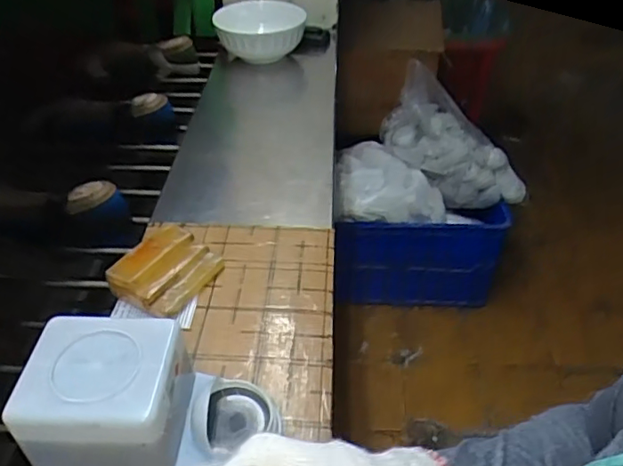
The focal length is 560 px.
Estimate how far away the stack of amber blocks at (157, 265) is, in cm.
60.5
